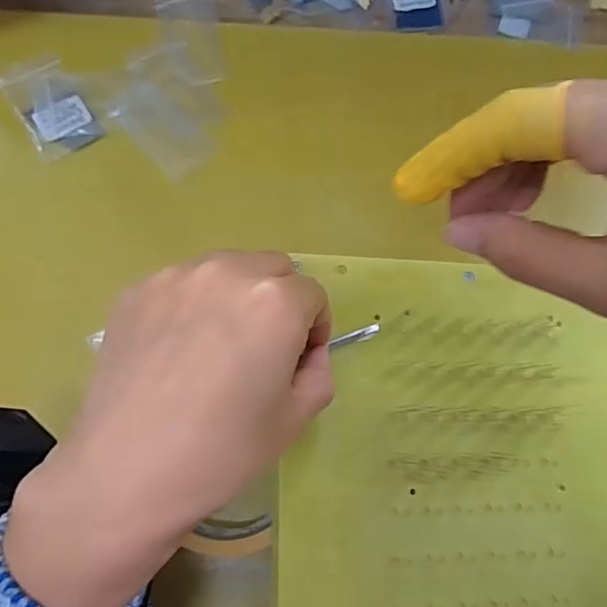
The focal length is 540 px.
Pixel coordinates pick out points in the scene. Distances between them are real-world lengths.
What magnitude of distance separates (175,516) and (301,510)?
0.304 ft

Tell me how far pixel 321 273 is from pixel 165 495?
142 mm

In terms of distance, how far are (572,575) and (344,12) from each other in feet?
1.19

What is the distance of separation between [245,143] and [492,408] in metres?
0.22

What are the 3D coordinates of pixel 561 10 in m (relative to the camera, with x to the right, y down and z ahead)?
(0.177, -0.198, 0.376)

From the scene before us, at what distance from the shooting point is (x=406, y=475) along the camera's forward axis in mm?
249

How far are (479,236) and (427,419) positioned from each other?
11.2 cm

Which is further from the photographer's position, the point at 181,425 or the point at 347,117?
the point at 347,117

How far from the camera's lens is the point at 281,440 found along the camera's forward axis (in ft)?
0.63

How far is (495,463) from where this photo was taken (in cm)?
25.7

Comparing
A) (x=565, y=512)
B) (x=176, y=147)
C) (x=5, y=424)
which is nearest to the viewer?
(x=5, y=424)

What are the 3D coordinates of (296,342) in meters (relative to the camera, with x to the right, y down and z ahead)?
(-0.002, 0.014, 0.183)

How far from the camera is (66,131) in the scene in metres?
0.34

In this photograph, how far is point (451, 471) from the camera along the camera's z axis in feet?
0.83

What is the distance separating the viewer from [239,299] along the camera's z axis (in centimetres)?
17.5

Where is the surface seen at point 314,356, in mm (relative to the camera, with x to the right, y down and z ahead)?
(5, 24, 242)

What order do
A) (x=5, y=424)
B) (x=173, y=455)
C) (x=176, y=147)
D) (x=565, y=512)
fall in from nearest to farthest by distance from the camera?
1. (x=173, y=455)
2. (x=5, y=424)
3. (x=565, y=512)
4. (x=176, y=147)

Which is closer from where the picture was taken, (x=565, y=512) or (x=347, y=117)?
(x=565, y=512)

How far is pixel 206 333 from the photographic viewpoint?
173mm

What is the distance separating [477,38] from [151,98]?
0.707 feet

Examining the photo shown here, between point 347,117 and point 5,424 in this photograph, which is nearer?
point 5,424

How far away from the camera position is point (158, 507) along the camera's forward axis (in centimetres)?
15.9

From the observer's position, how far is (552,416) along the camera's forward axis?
267mm
